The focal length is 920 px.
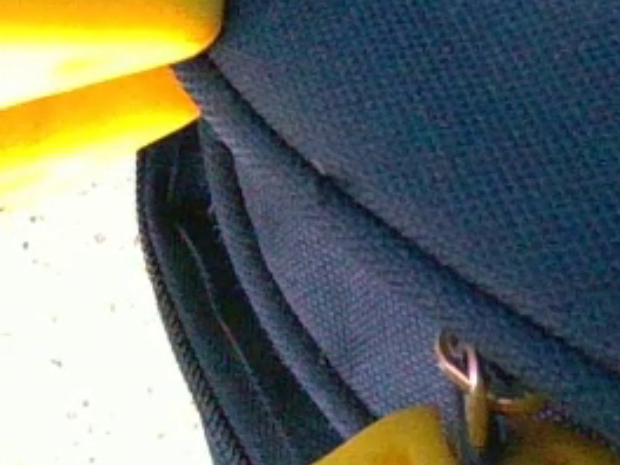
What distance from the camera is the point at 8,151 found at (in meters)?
0.100

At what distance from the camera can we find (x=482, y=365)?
7.6cm

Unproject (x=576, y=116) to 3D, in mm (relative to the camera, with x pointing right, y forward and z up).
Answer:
(21, 70, 9)

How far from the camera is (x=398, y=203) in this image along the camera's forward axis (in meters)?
0.078

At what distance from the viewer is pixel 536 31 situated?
0.072 m

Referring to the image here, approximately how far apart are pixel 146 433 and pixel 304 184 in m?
0.185

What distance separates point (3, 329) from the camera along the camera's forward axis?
294mm

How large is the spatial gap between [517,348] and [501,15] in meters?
0.027

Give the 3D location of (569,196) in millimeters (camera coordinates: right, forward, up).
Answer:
(20, 70, 3)

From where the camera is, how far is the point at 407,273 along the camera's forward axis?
78 millimetres

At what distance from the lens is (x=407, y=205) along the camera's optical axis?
0.255ft

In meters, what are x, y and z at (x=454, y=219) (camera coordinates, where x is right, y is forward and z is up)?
(0.012, 0.075, 0.001)

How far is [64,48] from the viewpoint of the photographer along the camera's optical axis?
74mm

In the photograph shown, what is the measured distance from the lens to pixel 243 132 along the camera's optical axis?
9.1 centimetres
